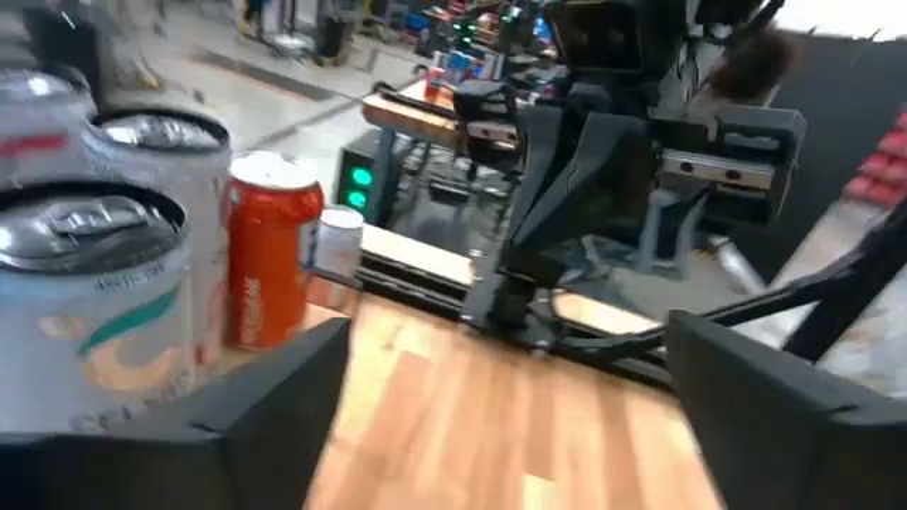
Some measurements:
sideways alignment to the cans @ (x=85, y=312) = Left 4.8 inches
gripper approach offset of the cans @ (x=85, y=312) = 1.0 inches
